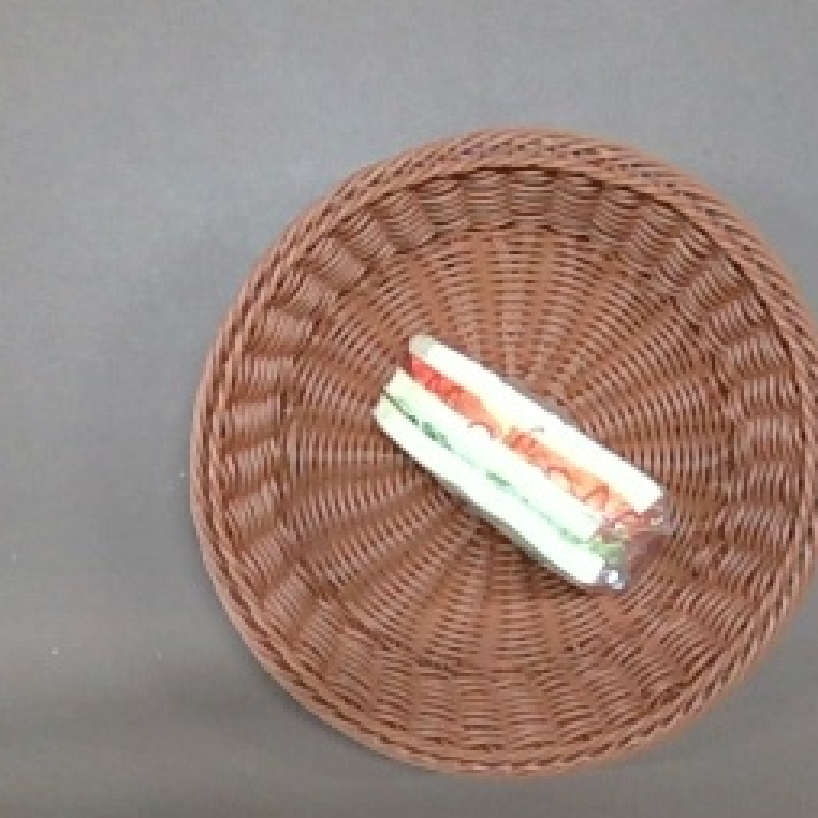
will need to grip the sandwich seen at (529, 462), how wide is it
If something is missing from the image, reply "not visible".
~0.053 meters
